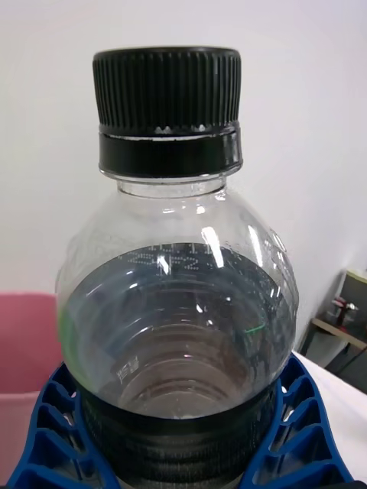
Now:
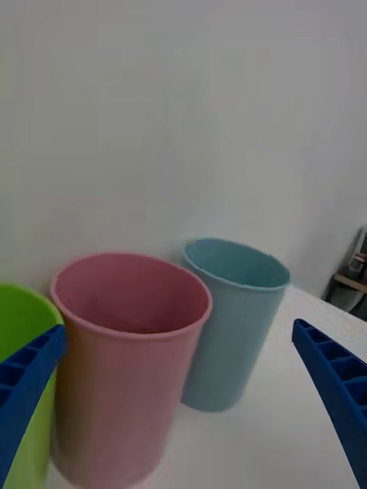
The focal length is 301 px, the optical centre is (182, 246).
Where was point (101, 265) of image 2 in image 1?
[10, 308]
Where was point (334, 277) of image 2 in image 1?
[312, 321]
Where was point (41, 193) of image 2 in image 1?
out of view
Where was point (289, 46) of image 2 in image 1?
[240, 98]
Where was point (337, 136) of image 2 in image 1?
[304, 184]
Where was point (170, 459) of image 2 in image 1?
out of view
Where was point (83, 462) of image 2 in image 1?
out of view
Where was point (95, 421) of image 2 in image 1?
out of view
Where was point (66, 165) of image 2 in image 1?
out of view
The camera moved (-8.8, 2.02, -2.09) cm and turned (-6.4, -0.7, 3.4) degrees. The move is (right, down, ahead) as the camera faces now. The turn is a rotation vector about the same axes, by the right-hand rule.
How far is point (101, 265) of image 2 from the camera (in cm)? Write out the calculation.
In image 1: (10, 308)
Lens distortion: small
Corrected for the turn = (10, 308) rotated by (6.4, 0.7, -3.4) degrees = (21, 283)
Shift in x = 21 - 101 = -80 px
Pixels from centre = 21 - 182 = -161 px
Depth = (focal length * move right - pixels from centre * move ahead) / shift = (301 * (-8.8) - (-161) * (-2.09)) / (-80) = (-2648.8 - 336.49) / (-80) = -2985.29 / (-80) = 37.3 cm
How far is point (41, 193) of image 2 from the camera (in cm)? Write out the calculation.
In image 1: out of view, so can't triangulate
Estimated depth ~ 30.4 cm
